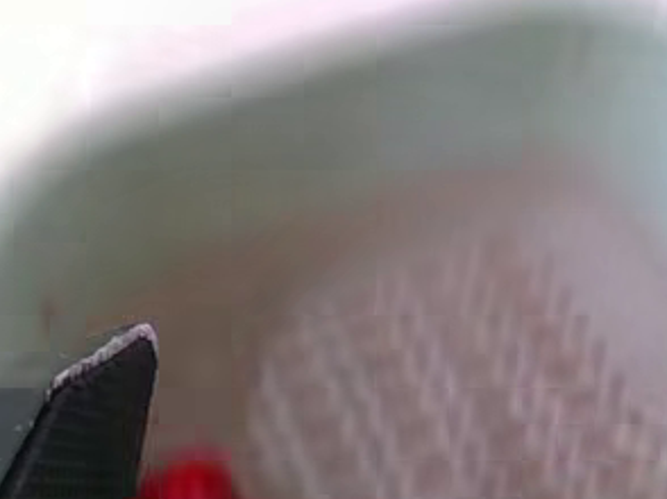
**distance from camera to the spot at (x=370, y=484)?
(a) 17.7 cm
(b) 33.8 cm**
(a) 17.7 cm

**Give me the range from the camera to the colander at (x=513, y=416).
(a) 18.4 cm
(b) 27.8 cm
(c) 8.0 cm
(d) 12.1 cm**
(a) 18.4 cm

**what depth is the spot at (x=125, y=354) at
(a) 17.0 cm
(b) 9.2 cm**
(b) 9.2 cm

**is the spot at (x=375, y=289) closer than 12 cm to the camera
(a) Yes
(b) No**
(b) No

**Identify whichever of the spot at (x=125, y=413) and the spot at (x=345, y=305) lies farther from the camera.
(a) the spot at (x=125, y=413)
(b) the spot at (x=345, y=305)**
(b) the spot at (x=345, y=305)

